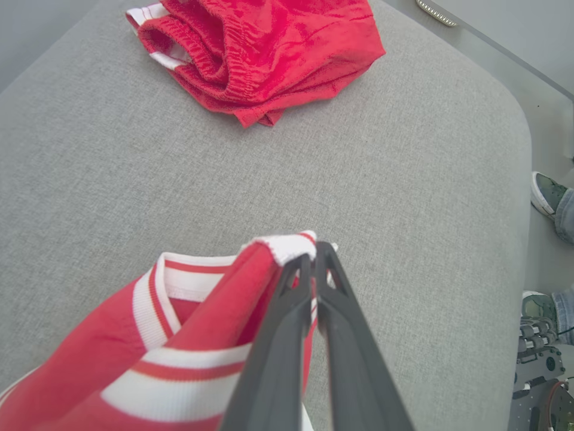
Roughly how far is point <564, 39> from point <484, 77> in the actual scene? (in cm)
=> 80.5 cm
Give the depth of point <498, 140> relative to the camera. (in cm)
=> 31.4 cm
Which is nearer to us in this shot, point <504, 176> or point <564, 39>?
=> point <504, 176>
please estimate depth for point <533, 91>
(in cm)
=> 97.3 cm
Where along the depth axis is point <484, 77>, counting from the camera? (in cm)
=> 34.7 cm
